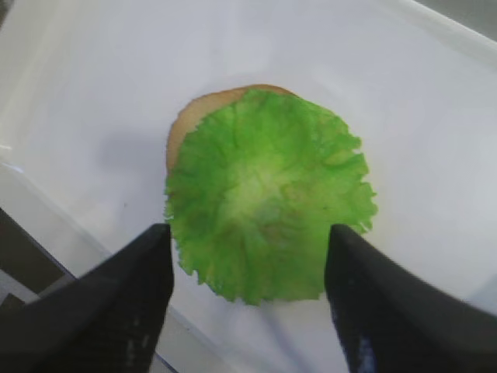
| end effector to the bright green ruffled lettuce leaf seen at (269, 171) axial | 89 millimeters |
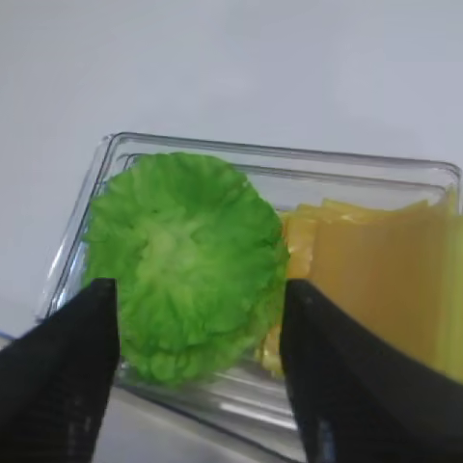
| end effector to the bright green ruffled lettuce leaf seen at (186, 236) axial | 149 millimeters |
